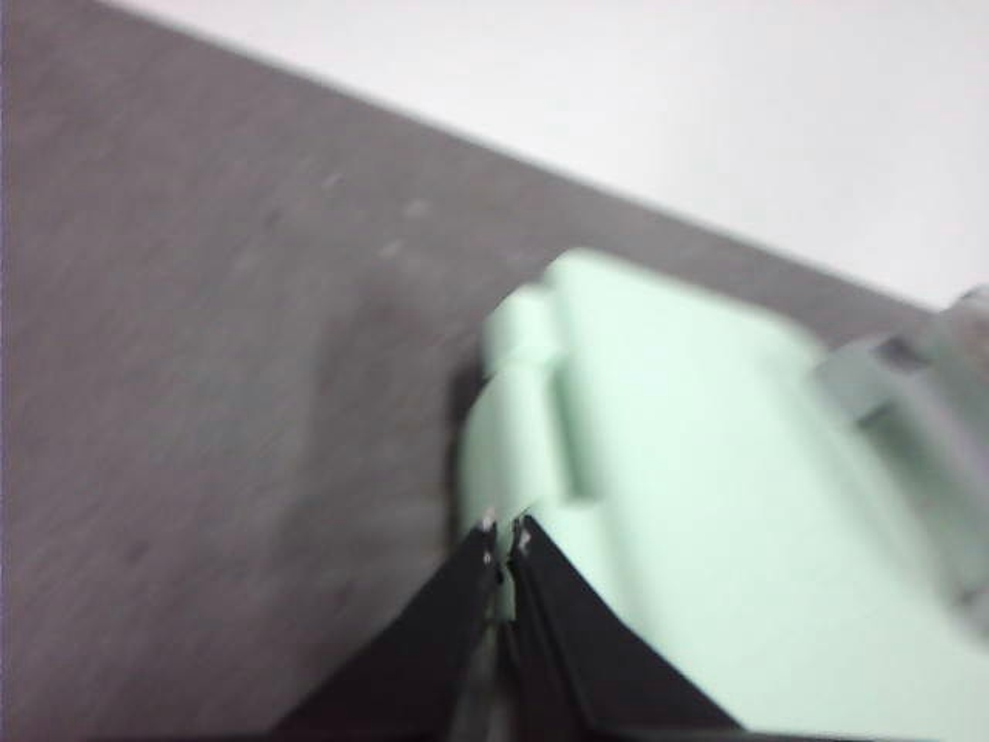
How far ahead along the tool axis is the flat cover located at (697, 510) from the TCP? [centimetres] approx. 10.0 cm
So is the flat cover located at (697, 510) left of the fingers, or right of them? right
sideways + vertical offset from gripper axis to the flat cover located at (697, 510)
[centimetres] right by 6.3 cm, down by 5.5 cm
